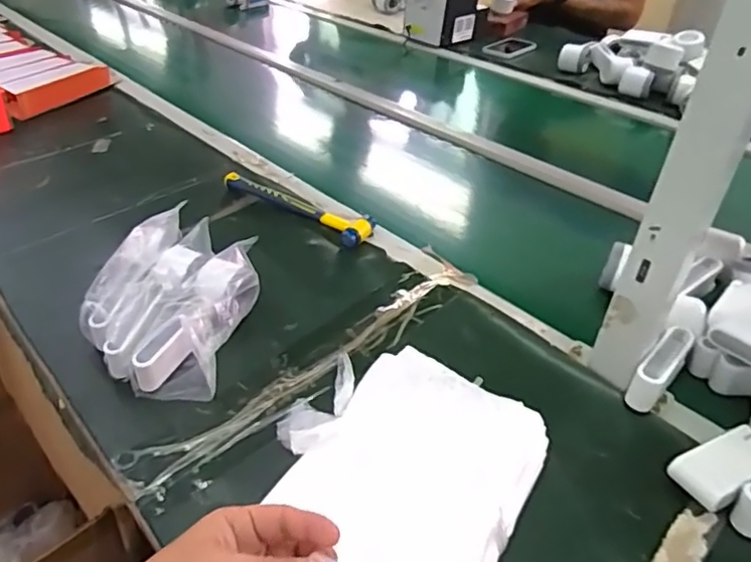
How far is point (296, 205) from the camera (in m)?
0.815
